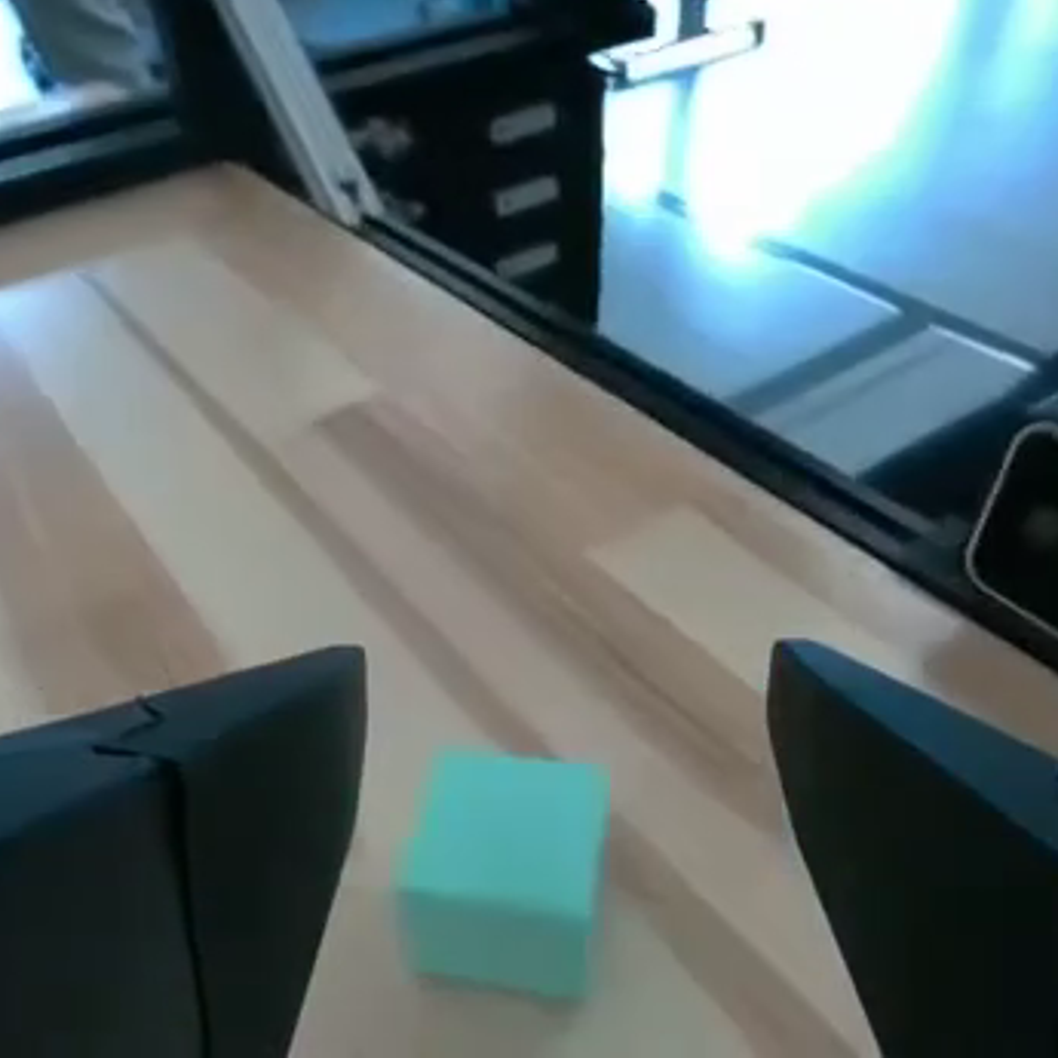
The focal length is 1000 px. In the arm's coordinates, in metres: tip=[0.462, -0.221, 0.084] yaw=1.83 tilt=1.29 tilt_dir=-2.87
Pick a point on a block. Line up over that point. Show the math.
Block: pixel (501, 857)
Where the gripper would land: (571, 948)
Gap right in the image ~ -0.009 m
Gap up in the image ~ 0.012 m
Image right, in the arm's axes = (cos(yaw), sin(yaw)) = (cos(1.83), sin(1.83)) = (-0.256, 0.967)
Image up, in the arm's axes = (-sin(yaw), cos(yaw)) = (-0.967, -0.256)
Move = gap right * image right + gap up * image up = -0.009 * (-0.256, 0.967) + 0.012 * (-0.967, -0.256) = (-0.009, -0.012) m
Goal = tip + move = (0.462, -0.221) + (-0.009, -0.012) = (0.453, -0.233) m
Length of the move = sqrt((-0.009)**2 + (-0.012)**2) = 0.015 m
Lined up to begin with (within 0.02 m)? 0.015 < 0.02, so yes
